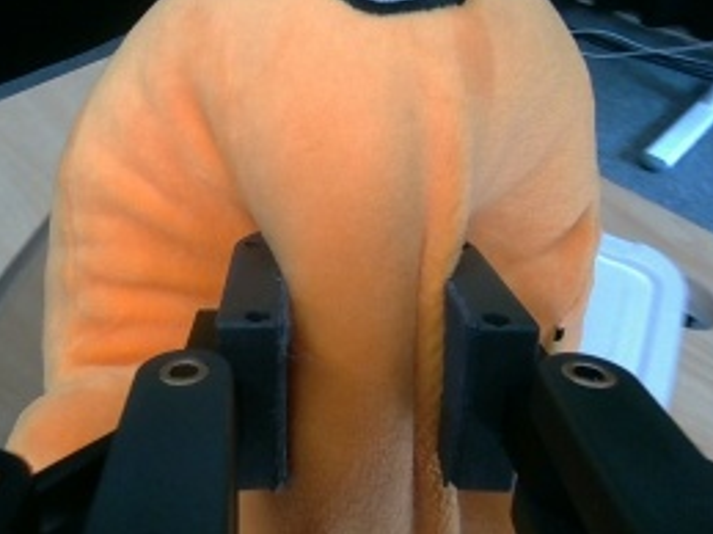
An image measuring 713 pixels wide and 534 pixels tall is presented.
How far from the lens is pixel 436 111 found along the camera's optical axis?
0.09m

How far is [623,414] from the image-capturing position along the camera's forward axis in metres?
0.07

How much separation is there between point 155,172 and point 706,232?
500 mm

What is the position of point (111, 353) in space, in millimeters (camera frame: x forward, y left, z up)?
(106, 45, -16)

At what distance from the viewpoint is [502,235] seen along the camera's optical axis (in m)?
0.12

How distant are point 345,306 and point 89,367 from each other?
52 mm

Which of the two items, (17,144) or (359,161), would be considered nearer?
(359,161)

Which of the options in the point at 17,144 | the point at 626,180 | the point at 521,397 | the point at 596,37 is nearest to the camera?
the point at 521,397

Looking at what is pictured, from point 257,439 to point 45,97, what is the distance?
569 mm

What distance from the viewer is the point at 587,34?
1932 mm

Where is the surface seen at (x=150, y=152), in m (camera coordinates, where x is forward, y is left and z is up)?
(0.096, 0.034, 0.019)

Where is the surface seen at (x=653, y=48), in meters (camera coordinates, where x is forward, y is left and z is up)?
(1.892, -0.891, 0.664)

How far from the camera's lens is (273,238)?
90mm

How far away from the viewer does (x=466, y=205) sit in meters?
0.09

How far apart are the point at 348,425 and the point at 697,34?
88.23 inches

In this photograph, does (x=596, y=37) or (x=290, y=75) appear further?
(x=596, y=37)

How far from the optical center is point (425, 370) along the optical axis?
0.09m

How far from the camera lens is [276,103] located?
86 mm

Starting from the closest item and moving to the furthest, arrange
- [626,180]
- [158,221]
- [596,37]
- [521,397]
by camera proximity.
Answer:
1. [521,397]
2. [158,221]
3. [626,180]
4. [596,37]

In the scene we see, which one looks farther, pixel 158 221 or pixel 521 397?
pixel 158 221

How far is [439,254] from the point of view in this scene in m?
0.09

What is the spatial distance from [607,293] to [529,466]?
386 millimetres
